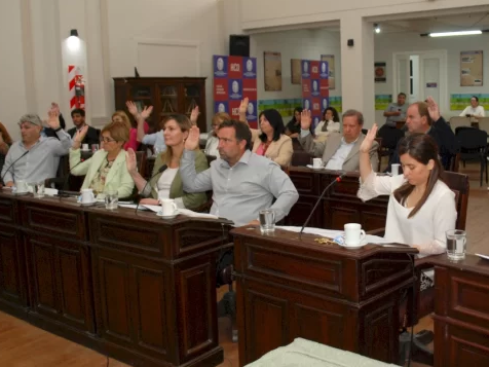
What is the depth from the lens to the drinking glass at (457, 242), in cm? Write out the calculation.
Opposite edges: (456, 229), (456, 260)
Actual size across the view ≈ 12.1 cm
Size in the image = 260 − 229 = 31 px
Focal length ≈ 570 px
Depth = focal length × actual size ÷ size in the image = 570 × 12.1 ÷ 31 = 222.5 cm
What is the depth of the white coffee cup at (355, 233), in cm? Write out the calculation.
Opposite edges: (354, 223), (354, 247)
Actual size across the view ≈ 10.5 cm
Size in the image = 247 − 223 = 24 px
Depth = focal length × actual size ÷ size in the image = 570 × 10.5 ÷ 24 = 249.4 cm
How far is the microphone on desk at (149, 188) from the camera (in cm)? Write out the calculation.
Opposite edges: (130, 172), (173, 172)
Actual size across the view ≈ 32.4 cm
Size in the image = 173 − 130 = 43 px
Depth = focal length × actual size ÷ size in the image = 570 × 32.4 ÷ 43 = 429.5 cm
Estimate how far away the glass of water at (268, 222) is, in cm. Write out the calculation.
Opposite edges: (266, 209), (267, 234)
Actual size across the view ≈ 12.1 cm
Size in the image = √((267 − 266)² + (234 − 209)²) = 25 px
Depth = focal length × actual size ÷ size in the image = 570 × 12.1 ÷ 25 = 275.9 cm
